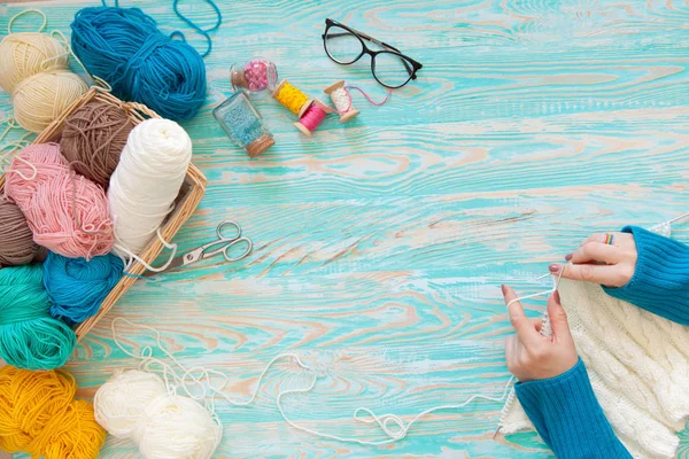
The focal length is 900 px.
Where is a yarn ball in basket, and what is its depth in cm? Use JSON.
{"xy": [147, 181], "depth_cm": 109.7}
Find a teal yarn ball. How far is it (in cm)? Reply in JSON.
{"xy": [140, 60], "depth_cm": 116.0}
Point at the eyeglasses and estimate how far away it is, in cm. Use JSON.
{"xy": [380, 60], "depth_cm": 124.2}
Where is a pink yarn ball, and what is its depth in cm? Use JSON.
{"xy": [60, 203], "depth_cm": 111.2}
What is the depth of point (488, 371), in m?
1.24
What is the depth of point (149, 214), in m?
1.14
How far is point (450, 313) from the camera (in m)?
1.24
